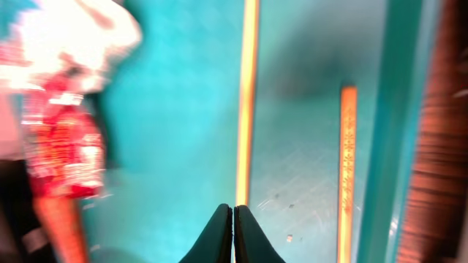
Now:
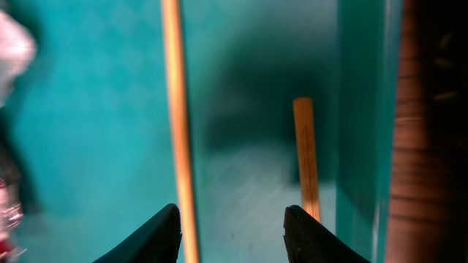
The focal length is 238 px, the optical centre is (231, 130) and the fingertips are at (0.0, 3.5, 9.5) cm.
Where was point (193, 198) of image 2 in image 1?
[249, 159]
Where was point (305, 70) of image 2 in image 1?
[354, 61]
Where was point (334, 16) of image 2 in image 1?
[382, 17]
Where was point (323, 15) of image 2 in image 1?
[374, 16]
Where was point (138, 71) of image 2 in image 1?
[217, 58]
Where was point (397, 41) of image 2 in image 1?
[431, 42]
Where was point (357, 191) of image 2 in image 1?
[386, 158]
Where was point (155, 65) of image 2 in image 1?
[231, 54]
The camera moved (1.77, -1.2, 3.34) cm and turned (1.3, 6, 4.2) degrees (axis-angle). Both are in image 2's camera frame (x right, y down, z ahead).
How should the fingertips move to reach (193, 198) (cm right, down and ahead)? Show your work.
Match in image 1: (249, 159)
Lens distortion: small
With the camera's turn undone = (249, 159) rotated by (-1.3, -6, -4.2) degrees = (226, 164)
Shift in y = 164 - 198 = -34 px
Pixels from centre = 164 - 130 = 34 px
Depth = (focal length * move down - pixels from centre * move ahead) / shift = (238 * (-1.2) - 34 * 3.34) / (-34) = (-285.6 - 113.56) / (-34) = -399.16 / (-34) = 11.7 cm
Right of the camera = (x - centre x) * depth / focal length = (193 - 231) * 11.7 / 238 = -1.9 cm
Down from the camera = (y - centre y) * depth / focal length = (198 - 130) * 11.7 / 238 = 3.3 cm
Offset = (right, down, depth) - fingertips = (-1.9, 3.3, 11.7) - (0.0, 3.5, 9.5) = (-1.9, -0.2, 2.2) cm
Between the fingers? no
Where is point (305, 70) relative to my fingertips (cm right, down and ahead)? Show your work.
Match in image 1: (354, 61)
Lens distortion: small
With the camera's turn undone = (354, 61) rotated by (-1.3, -6, -4.2) degrees = (318, 62)
Shift in x = 318 - 305 = 13 px
Pixels from centre = 318 - 231 = 87 px
Depth = (focal length * move right - pixels from centre * move ahead) / shift = (238 * 1.77 - 87 * 3.34) / 13 = (421.26 - 290.58) / 13 = 130.68 / 13 = 10.1 cm
Right of the camera = (x - centre x) * depth / focal length = (305 - 231) * 10.1 / 238 = 3.1 cm
Down from the camera = (y - centre y) * depth / focal length = (70 - 130) * 10.1 / 238 = -2.5 cm
Offset = (right, down, depth) - fingertips = (3.1, -2.5, 10.1) - (0.0, 3.5, 9.5) = (3.1, -6.0, 0.6) cm
Between the fingers? no
